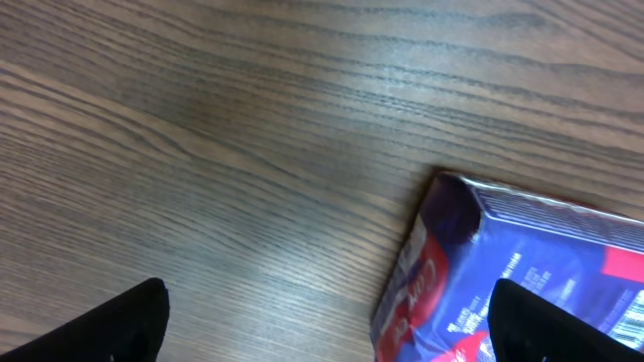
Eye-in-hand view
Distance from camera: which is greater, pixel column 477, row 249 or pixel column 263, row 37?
pixel column 263, row 37

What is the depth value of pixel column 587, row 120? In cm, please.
18.1

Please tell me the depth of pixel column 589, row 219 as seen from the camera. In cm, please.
16.2

